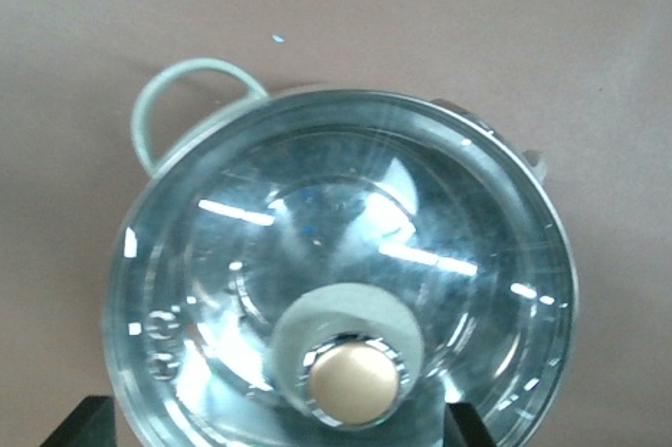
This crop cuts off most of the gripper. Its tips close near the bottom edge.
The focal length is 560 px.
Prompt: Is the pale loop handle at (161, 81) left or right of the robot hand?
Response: Left

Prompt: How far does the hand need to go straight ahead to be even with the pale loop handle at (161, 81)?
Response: 11.4 cm

